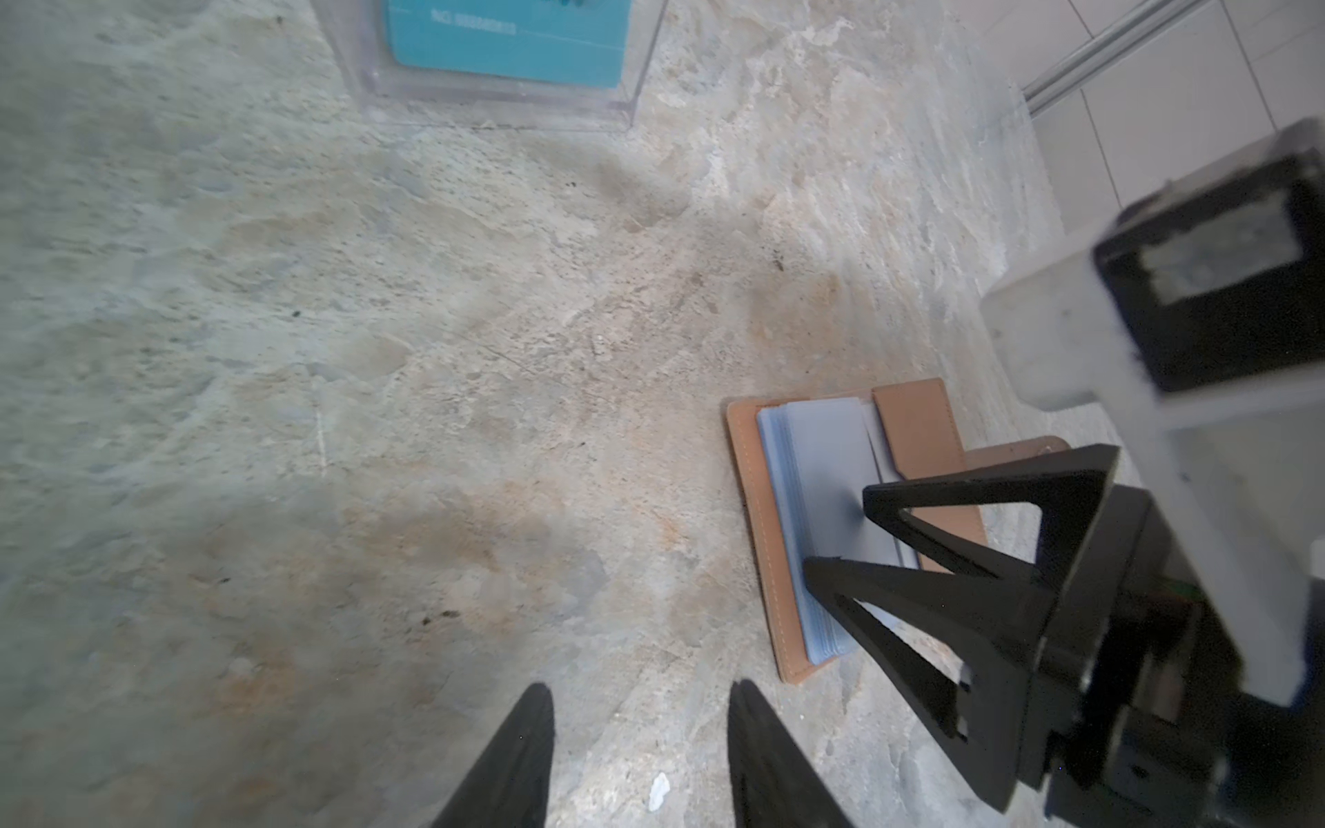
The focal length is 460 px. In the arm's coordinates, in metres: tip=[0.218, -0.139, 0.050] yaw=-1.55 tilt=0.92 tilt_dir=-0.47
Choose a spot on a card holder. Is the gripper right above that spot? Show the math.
Card holder: at (778, 546)
Going straight down, the gripper lands at: (546, 678)
Gap right in the picture ≈ 0.094 m
Gap up in the picture ≈ 0.038 m
Picture right, in the arm's axes = (cos(yaw), sin(yaw)) = (cos(-1.55), sin(-1.55)) = (0.021, -1.000)
Picture up, in the arm's axes = (-sin(yaw), cos(yaw)) = (1.000, 0.021)
Move = gap right × picture right + gap up × picture up = 0.094 × (0.021, -1.000) + 0.038 × (1.000, 0.021) = (0.040, -0.093) m
Goal = tip + move = (0.218, -0.139) + (0.040, -0.093) = (0.258, -0.232) m
Distance to move = √(0.040² + (-0.093)²) = 0.101 m
Lined up (within 0.02 m)? 0.101 ≥ 0.02, so no
